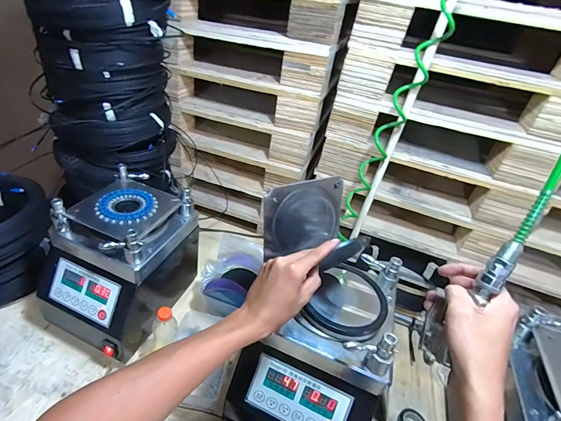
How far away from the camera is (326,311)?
1.758ft

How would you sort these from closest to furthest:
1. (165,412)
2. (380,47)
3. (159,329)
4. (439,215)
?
(165,412) < (159,329) < (380,47) < (439,215)

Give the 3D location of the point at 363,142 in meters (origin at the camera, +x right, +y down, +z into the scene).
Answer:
(0.229, -0.190, 0.934)

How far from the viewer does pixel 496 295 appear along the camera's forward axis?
363 millimetres

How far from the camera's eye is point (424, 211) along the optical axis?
3.195 ft

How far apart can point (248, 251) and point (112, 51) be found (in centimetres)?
58.1

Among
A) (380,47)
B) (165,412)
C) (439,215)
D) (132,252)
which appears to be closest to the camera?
(165,412)

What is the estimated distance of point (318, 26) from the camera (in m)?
0.825

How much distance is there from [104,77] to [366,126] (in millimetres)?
692

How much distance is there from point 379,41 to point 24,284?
3.376ft

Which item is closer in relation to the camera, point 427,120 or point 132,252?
point 132,252

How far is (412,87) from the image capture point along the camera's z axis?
0.772 meters

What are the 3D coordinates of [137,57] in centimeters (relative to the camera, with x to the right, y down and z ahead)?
(-36.1, -38.3, 77.4)

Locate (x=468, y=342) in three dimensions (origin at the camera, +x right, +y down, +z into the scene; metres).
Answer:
(0.182, 0.130, 0.337)

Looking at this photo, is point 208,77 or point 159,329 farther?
point 208,77

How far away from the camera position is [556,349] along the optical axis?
530 mm

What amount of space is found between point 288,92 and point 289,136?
0.428 feet

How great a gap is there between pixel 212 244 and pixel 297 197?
537mm

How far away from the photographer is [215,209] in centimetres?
126.0

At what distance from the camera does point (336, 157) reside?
970mm

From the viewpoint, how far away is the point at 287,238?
58.5cm

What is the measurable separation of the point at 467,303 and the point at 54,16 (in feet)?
3.129
